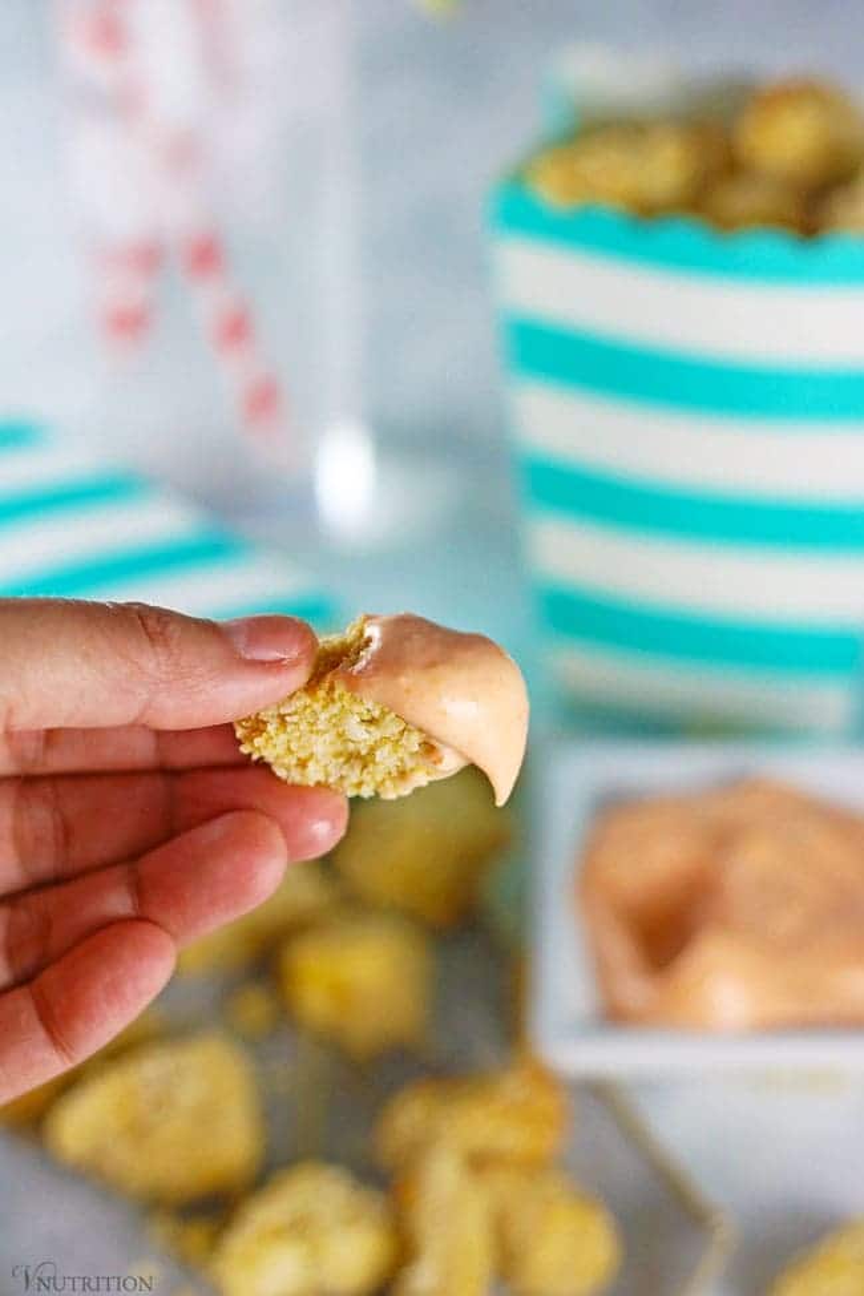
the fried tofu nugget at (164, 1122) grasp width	4 centimetres
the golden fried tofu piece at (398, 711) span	4 centimetres
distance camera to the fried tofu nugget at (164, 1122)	43 centimetres
